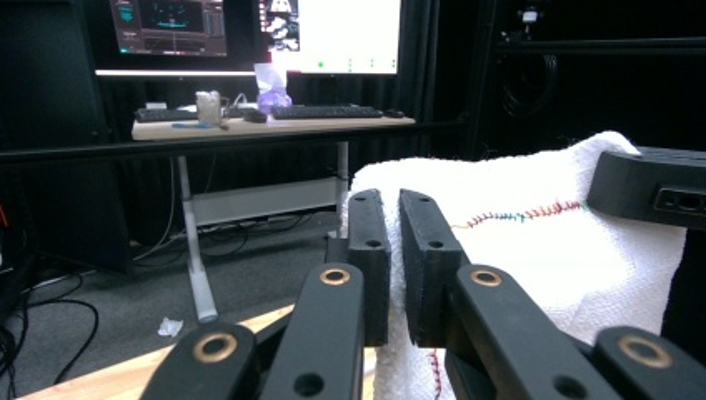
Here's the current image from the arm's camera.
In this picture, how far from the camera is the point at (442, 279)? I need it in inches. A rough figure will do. 3 inches
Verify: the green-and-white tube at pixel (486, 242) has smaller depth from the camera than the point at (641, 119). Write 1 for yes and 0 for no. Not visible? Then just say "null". null
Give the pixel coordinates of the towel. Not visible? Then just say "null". (533, 250)
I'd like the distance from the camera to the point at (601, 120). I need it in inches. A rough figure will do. 45 inches
